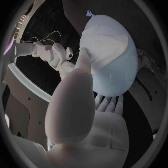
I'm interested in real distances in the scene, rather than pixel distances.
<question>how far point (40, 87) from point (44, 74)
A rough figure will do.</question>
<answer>49 centimeters.</answer>
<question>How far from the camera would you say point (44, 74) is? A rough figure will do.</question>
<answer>98 centimeters.</answer>
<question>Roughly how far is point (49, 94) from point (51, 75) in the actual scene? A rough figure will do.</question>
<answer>64 centimeters.</answer>
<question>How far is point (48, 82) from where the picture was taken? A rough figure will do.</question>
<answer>114 centimeters.</answer>
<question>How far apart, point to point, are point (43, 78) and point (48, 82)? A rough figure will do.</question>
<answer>16 centimeters.</answer>
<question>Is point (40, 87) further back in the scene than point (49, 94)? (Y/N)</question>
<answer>N.</answer>
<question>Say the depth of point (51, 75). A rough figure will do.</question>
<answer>107 centimeters.</answer>
